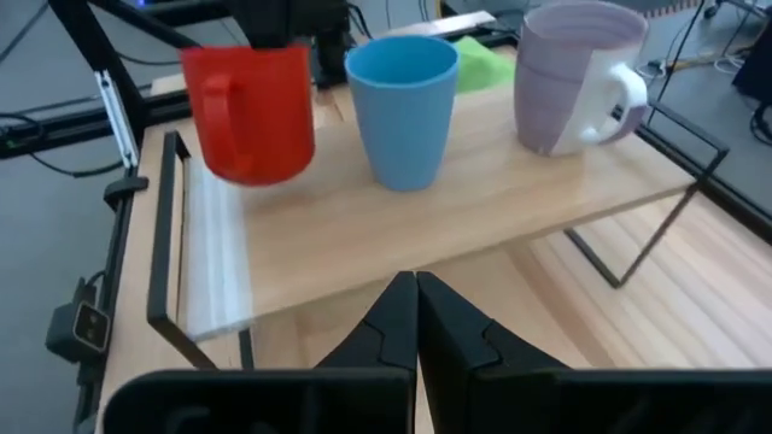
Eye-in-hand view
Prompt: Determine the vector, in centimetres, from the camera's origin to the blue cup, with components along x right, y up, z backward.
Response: 1.4, 11.7, -29.7

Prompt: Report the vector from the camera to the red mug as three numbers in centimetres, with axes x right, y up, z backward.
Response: -8.5, 8.6, -24.4

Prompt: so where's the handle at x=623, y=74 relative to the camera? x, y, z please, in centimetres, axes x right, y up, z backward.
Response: 16.3, 9.9, -26.2

